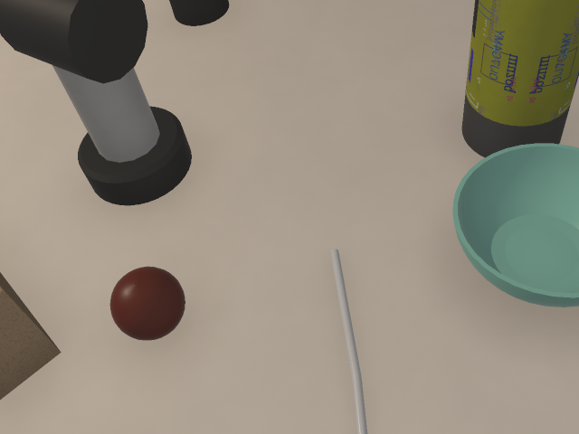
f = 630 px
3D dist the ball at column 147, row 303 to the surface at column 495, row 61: 276 millimetres.
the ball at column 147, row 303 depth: 392 millimetres.
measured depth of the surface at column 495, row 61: 417 millimetres.
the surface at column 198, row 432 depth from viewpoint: 381 millimetres.
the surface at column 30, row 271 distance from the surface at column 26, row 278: 6 millimetres.
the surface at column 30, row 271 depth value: 478 millimetres.
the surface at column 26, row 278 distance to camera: 474 millimetres.
